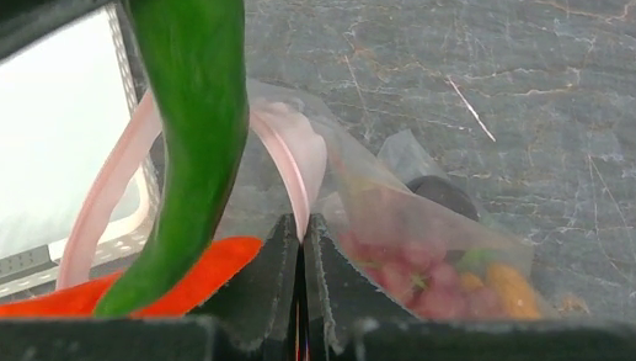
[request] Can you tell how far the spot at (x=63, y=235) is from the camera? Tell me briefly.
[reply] Looking through the camera, the spot at (x=63, y=235) is about 40.0 cm away.
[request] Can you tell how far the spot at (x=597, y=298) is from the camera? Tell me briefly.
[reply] Looking through the camera, the spot at (x=597, y=298) is about 38.4 cm away.
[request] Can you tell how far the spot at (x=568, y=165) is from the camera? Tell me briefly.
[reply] Looking through the camera, the spot at (x=568, y=165) is about 42.1 cm away.
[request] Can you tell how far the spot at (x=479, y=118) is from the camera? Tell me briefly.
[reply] Looking through the camera, the spot at (x=479, y=118) is about 43.7 cm away.
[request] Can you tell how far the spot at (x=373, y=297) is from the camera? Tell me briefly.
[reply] Looking through the camera, the spot at (x=373, y=297) is about 8.8 cm away.
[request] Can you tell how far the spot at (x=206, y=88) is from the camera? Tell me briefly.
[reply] Looking through the camera, the spot at (x=206, y=88) is about 11.2 cm away.
